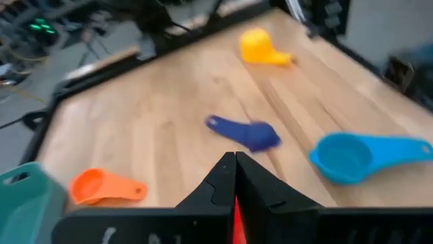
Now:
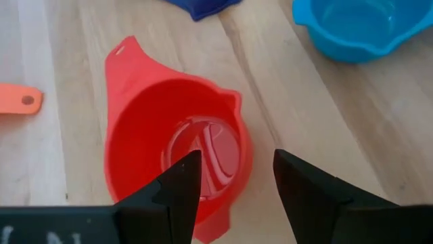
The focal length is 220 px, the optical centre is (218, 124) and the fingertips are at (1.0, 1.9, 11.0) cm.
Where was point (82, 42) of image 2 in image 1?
[177, 159]
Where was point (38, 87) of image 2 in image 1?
[144, 183]
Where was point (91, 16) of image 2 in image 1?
[185, 145]
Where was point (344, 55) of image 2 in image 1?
[335, 180]
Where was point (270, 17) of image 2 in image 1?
[296, 157]
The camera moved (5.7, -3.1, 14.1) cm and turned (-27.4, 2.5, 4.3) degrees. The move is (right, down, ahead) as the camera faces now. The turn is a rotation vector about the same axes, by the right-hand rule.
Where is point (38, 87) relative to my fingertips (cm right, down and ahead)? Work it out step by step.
Match in image 1: (144, 183)
Lens distortion: small
Without the rotation = (144, 183) rotated by (27.4, -2.5, -4.3) degrees = (135, 82)
Shift in x = 135 − 38 = 97 px
Pixels from centre = 135 − 218 = -83 px
Depth = (focal length × move right − pixels from centre × move ahead) ÷ shift = (220 × 5.7 − (-83) × 14.1) ÷ 97 = (1254 − (-1170.3)) ÷ 97 = 2424.3 ÷ 97 = 25.0 cm
Right of the camera ≈ -20.8 cm
Down from the camera ≈ -4.2 cm
From the fingertips = (right, down, depth) − fingertips = (-20.8, -4.2, 25.0) − (1.0, 1.9, 11.0) = (-21.8, -6.1, 14.0) cm
Between the fingers? no
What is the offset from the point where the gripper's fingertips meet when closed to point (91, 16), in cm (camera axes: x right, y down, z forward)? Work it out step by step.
Match in image 1: (185, 145)
Lens distortion: small
Without the rotation = (185, 145) rotated by (27.4, -2.5, -4.3) degrees = (170, 38)
Shift in x = 170 − 91 = 79 px
Pixels from centre = 170 − 218 = -48 px
Depth = (focal length × move right − pixels from centre × move ahead) ÷ shift = (220 × 5.7 − (-48) × 14.1) ÷ 79 = (1254 − (-676.8)) ÷ 79 = 1930.8 ÷ 79 = 24.4 cm
Right of the camera ≈ -14.2 cm
Down from the camera ≈ -12.1 cm
From the fingertips = (right, down, depth) − fingertips = (-14.2, -12.1, 24.4) − (1.0, 1.9, 11.0) = (-15.2, -14.0, 13.4) cm
Between the fingers? no
